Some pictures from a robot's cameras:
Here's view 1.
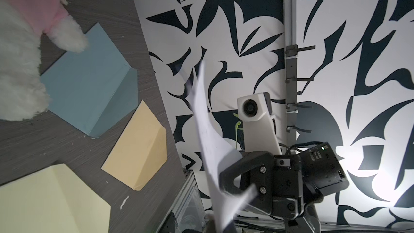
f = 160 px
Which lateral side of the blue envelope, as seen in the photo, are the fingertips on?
right
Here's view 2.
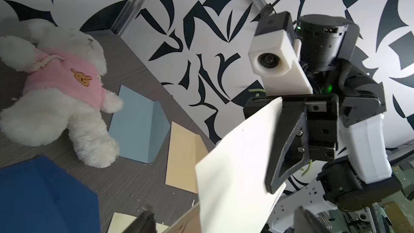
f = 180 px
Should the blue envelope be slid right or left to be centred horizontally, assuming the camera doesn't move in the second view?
right
